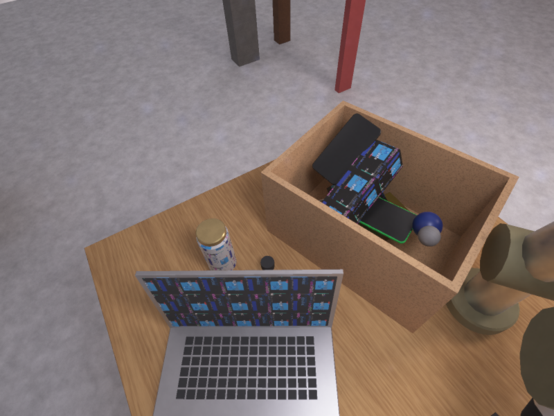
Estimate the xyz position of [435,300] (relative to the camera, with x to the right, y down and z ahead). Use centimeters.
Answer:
(26.5, 15.4, 53.1)

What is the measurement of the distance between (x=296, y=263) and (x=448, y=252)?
36.4cm

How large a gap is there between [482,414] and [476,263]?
1.027 ft

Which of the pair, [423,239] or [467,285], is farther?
[467,285]

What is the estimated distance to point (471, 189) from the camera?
2.245ft

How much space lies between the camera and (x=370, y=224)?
696 millimetres

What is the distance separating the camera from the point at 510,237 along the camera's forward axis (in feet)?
1.67

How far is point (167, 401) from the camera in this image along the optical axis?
1.942ft

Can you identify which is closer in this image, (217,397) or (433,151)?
(217,397)

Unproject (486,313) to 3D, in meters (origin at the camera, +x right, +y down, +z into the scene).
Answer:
(0.417, 0.209, 0.635)

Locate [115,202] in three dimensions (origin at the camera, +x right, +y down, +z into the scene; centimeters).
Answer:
(-87.4, -2.8, 173.0)

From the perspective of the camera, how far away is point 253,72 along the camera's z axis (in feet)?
8.01

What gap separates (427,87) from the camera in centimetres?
225.4

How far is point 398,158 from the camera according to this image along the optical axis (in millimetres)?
672

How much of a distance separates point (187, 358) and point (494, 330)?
1.997 feet

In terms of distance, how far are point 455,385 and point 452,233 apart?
1.142 ft

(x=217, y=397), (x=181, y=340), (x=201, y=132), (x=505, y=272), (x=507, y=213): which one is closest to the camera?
(x=505, y=272)

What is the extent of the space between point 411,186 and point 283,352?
49.2 cm

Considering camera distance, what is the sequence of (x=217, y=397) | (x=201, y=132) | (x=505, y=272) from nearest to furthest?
(x=505, y=272) → (x=217, y=397) → (x=201, y=132)

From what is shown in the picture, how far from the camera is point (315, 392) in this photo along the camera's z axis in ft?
1.94

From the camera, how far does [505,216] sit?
159.1 cm

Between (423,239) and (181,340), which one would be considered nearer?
(423,239)

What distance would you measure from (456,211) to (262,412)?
0.60 meters
